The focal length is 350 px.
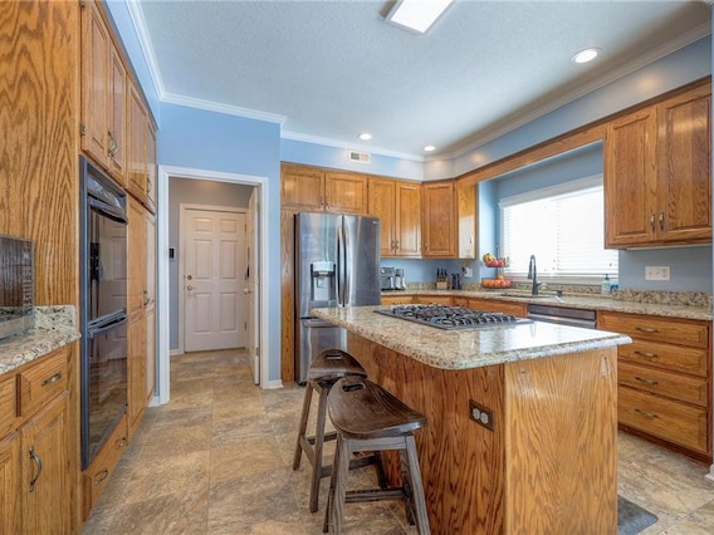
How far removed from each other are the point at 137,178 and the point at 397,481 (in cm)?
238

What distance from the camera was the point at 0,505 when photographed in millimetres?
1018

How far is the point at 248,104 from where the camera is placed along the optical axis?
3.33 m

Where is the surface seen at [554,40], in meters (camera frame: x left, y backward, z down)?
(-1.34, -2.31, -1.53)

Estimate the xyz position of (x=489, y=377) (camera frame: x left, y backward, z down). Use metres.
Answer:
(-0.45, -1.16, 0.37)

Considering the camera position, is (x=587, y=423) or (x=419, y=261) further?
(x=419, y=261)

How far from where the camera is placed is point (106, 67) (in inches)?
69.5

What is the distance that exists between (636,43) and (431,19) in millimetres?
1463

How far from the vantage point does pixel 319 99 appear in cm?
321

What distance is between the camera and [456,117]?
11.5 feet

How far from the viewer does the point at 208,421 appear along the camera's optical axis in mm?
2738

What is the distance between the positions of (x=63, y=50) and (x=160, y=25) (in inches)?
44.4

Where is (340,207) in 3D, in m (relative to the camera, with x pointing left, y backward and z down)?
(0.19, -4.11, -0.69)

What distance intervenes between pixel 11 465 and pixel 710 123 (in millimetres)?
3613

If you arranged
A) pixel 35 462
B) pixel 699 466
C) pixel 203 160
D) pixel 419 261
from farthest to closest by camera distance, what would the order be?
pixel 419 261, pixel 203 160, pixel 699 466, pixel 35 462

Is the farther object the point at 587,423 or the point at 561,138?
the point at 561,138

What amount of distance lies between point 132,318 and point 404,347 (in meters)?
1.92

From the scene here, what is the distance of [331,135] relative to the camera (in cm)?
401

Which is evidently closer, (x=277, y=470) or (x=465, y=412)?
(x=465, y=412)

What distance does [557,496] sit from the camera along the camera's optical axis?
3.91 ft

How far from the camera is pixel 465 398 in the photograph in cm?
128

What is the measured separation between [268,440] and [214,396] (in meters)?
1.12

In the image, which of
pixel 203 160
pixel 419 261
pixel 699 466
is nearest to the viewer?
pixel 699 466
